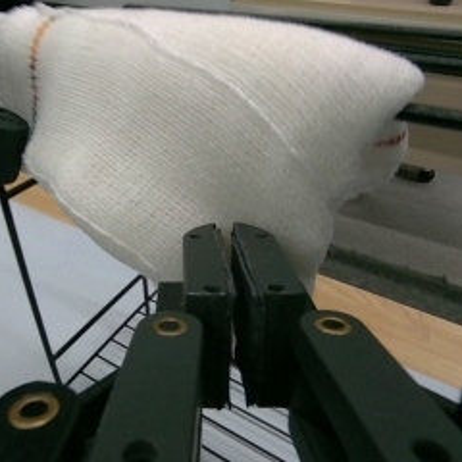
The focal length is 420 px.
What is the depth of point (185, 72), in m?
0.119
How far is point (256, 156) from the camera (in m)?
0.117
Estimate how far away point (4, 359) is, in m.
0.354
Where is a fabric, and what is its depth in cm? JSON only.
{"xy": [210, 118], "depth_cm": 11.8}
